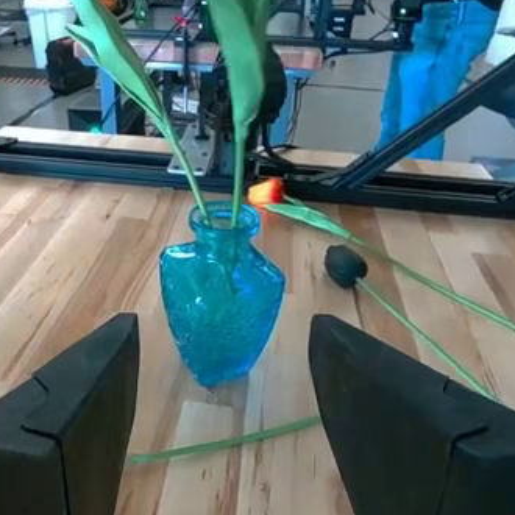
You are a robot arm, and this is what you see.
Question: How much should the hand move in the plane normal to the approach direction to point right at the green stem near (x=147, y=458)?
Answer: Move the gripper 34 mm to the left and 175 mm down.

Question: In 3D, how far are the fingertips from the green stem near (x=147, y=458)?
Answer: 238 mm.

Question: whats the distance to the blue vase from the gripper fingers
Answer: It measures 218 mm.

